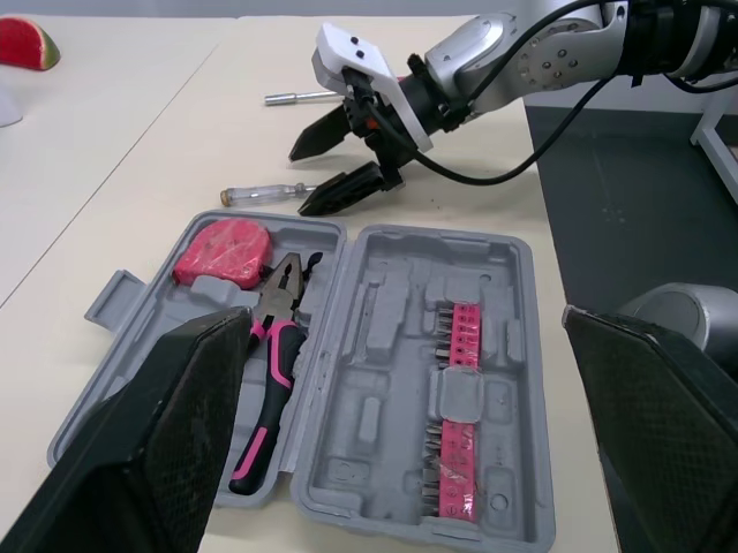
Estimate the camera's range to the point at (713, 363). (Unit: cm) 6.7 centimeters
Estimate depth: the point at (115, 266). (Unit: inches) 13.3 inches
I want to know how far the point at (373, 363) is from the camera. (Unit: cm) 26.5 centimeters
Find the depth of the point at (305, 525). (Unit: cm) 21.6 centimeters
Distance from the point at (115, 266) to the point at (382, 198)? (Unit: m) 0.214 meters
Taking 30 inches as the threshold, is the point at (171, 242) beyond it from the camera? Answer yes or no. no
